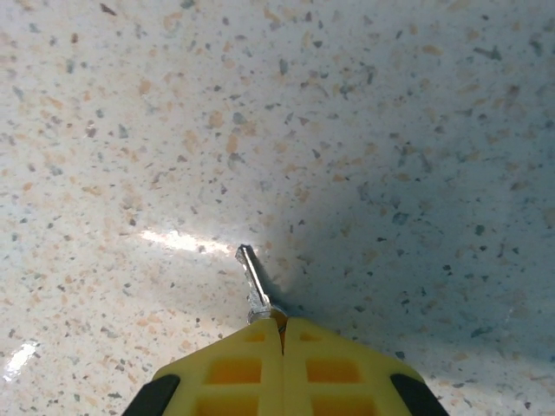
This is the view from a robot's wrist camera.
Operator: does point 98,41 exceed 14 centimetres in distance from the camera
Write 1 for yes and 0 for no.
Robot: 0
Operator: How far into the scene is point 225,83, counting from the camera? No need to be exact.
Robot: 8 centimetres
Operator: Give the 3D distance separating point 98,41 and point 518,160. No need to be exact.
Robot: 10 centimetres
Operator: Estimate how far from the lens point 518,160 is. No need to be exact.
Robot: 7 centimetres
Operator: depth from camera for point 326,203
No need to be exact.
Robot: 8 centimetres
Operator: Relative to point 523,301, how far back does point 90,240 sit? No need to be exact.
Robot: 2 centimetres
Operator: What distance separates point 270,270 from the camera? No need to be exact.
Robot: 9 centimetres
Operator: What distance is there between point 523,301 and point 326,203? No need to be exact.
Robot: 5 centimetres
